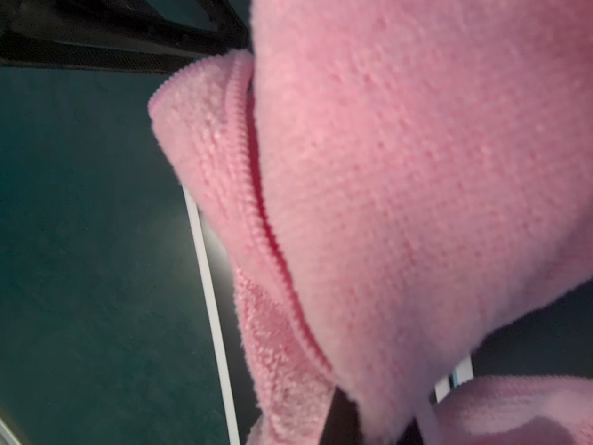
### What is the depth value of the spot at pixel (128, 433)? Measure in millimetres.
Approximately 285 millimetres

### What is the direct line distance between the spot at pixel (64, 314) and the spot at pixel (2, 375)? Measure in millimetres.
Approximately 98 millimetres

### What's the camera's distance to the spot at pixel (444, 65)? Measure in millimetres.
Approximately 49 millimetres

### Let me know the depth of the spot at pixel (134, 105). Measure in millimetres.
Approximately 243 millimetres

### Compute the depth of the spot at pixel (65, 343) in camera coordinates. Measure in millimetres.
Approximately 299 millimetres

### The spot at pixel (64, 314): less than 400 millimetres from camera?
Yes

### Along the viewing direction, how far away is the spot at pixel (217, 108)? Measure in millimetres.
Approximately 71 millimetres

